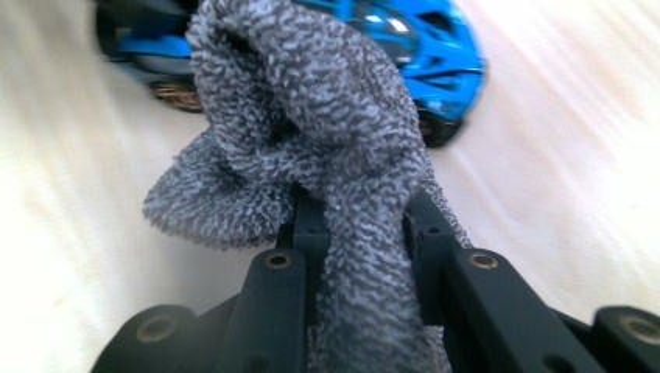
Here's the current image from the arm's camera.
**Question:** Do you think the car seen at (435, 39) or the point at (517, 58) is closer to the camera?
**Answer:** Closer: the car seen at (435, 39)

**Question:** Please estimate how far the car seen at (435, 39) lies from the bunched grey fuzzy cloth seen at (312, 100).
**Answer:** Approximately 88 mm.

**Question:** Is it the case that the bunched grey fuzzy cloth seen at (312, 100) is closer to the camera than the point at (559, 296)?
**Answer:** Yes

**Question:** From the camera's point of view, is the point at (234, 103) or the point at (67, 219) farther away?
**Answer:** The point at (67, 219), I'd say.

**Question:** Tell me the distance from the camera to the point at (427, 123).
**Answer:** Depth: 135 mm.

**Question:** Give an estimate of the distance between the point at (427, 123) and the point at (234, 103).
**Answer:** About 83 mm, straight-line.

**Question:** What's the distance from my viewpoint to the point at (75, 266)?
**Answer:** It's 122 mm away.

